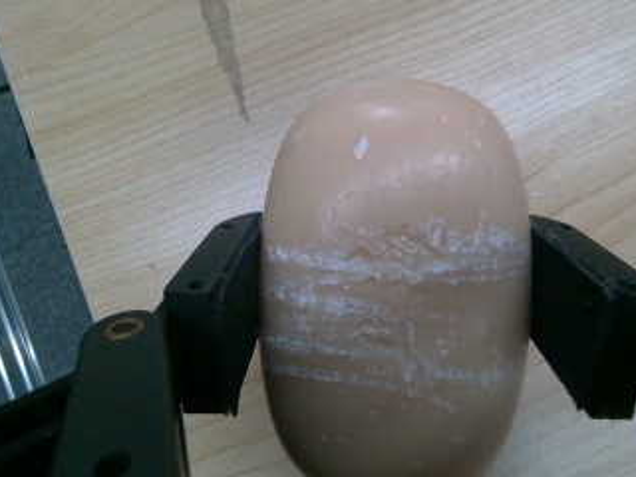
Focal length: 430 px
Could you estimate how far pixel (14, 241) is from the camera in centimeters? 89.8
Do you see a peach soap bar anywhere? Yep.
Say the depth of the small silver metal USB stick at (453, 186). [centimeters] Can't see any small silver metal USB stick.
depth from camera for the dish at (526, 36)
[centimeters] Not found.
